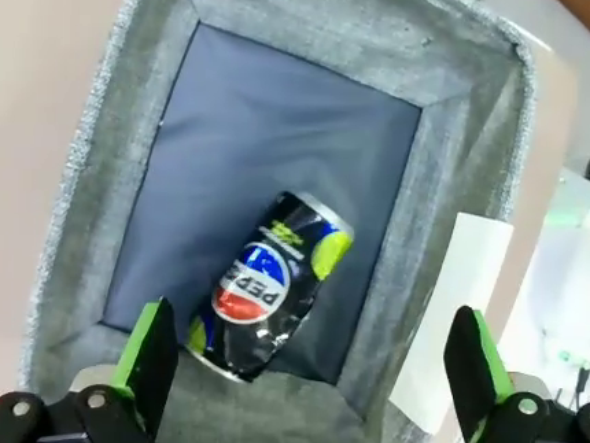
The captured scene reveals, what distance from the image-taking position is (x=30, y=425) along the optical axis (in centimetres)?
8.5

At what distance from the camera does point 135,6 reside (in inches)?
7.87

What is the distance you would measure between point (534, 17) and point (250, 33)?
4.205ft

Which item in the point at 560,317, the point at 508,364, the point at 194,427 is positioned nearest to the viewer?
the point at 194,427

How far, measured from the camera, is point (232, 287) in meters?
0.275

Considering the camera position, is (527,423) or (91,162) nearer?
(527,423)

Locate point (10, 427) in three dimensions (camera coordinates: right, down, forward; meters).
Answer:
(-0.057, 0.042, 0.083)

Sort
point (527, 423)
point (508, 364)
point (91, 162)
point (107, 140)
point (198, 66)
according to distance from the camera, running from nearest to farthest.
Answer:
point (527, 423) → point (91, 162) → point (107, 140) → point (198, 66) → point (508, 364)

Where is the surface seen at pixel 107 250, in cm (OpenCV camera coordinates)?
(-11.5, 1.9, 29.3)

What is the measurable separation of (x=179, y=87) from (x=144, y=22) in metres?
0.076

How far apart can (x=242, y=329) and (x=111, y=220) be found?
0.340 feet

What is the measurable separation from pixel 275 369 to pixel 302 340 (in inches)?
1.06

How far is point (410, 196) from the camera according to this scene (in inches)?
13.08

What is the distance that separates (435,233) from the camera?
0.319 metres

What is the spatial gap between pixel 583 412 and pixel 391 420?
0.216 m

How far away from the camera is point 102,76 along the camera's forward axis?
19.8 cm

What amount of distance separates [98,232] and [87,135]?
98 millimetres

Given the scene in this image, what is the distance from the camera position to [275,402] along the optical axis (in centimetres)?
31.3

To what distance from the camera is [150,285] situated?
30.9 cm

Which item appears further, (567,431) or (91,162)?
(91,162)

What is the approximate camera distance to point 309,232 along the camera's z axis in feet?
0.907

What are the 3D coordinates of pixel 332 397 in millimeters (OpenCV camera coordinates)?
(26, 120, 325)
